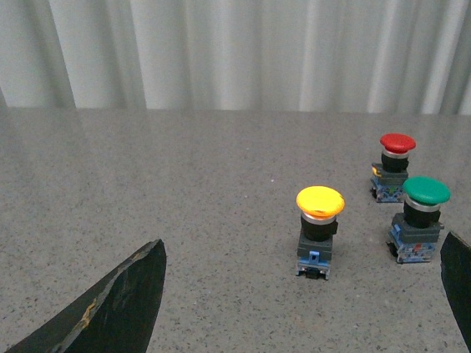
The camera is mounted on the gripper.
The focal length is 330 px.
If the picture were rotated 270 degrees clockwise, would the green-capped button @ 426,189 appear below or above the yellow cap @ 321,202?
Above.
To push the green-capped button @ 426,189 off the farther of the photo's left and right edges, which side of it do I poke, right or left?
Right.
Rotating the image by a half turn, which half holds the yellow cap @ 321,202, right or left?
Left.
